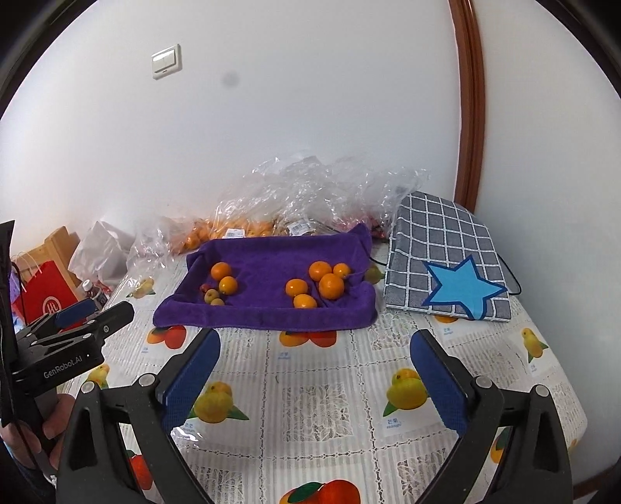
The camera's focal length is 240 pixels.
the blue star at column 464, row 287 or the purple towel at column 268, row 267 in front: blue star
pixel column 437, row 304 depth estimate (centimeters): 34
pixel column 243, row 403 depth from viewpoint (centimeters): 25
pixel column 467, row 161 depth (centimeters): 53
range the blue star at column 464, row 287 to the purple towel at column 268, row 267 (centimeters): 37
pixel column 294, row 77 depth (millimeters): 447
